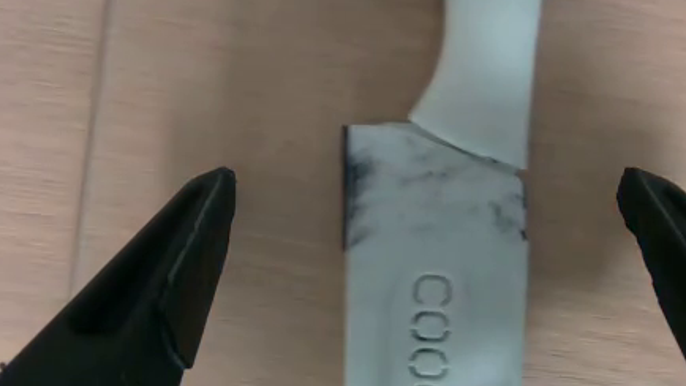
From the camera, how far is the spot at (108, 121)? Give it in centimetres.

13.3

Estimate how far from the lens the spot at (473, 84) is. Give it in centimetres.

11.8

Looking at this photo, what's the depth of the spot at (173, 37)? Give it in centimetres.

12.9

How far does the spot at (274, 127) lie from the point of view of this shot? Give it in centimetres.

12.9

